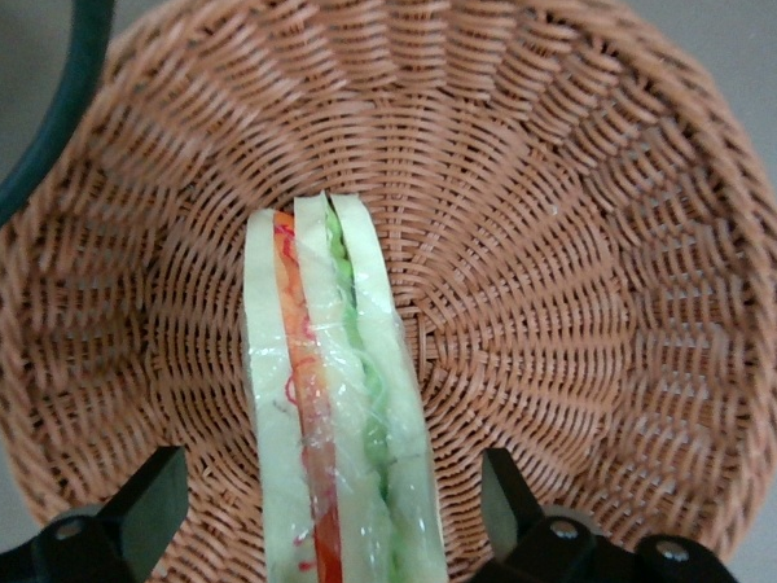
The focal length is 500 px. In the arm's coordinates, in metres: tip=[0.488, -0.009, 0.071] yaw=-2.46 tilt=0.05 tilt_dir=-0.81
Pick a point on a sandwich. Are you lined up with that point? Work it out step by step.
Sandwich: at (339, 417)
Spot straight below the gripper: (337, 455)
Error right in the image ≈ 0.002 m
Error up in the image ≈ 0.020 m
Image right, in the arm's axes = (cos(yaw), sin(yaw)) = (cos(-2.46), sin(-2.46)) = (-0.777, -0.630)
Image up, in the arm's axes = (-sin(yaw), cos(yaw)) = (0.630, -0.777)
Move = error right × image right + error up × image up = 0.002 × (-0.777, -0.630) + 0.020 × (0.630, -0.777) = (0.011, -0.017) m
Target = tip + move = (0.488, -0.009) + (0.011, -0.017) = (0.499, -0.026) m
Distance to move = √(0.011² + (-0.017)²) = 0.02025 m
Lined up (within 0.02 m)? 0.02025 ≥ 0.02, so no
